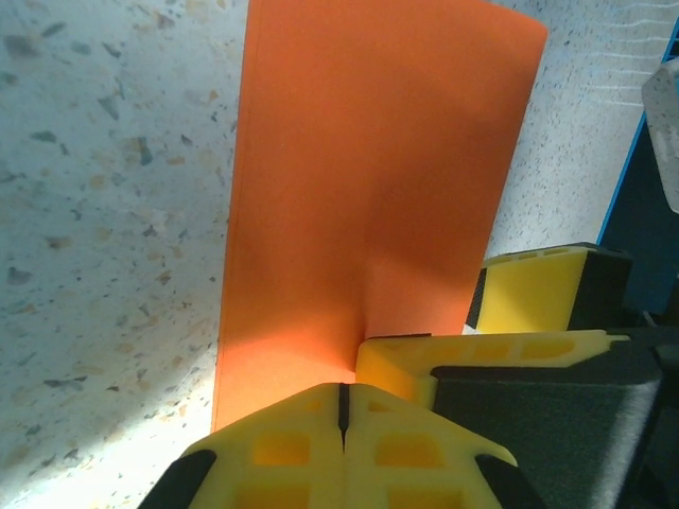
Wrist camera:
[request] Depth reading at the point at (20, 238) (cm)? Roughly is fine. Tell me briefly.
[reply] The point at (20, 238) is at a depth of 6 centimeters.
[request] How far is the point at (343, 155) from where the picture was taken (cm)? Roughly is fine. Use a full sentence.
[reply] Measured from the camera, the point at (343, 155) is 10 centimeters away.
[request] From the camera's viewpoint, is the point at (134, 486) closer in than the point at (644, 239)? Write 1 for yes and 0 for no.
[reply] 1
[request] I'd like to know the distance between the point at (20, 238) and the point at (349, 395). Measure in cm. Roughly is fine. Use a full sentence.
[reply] The point at (20, 238) and the point at (349, 395) are 6 centimeters apart.
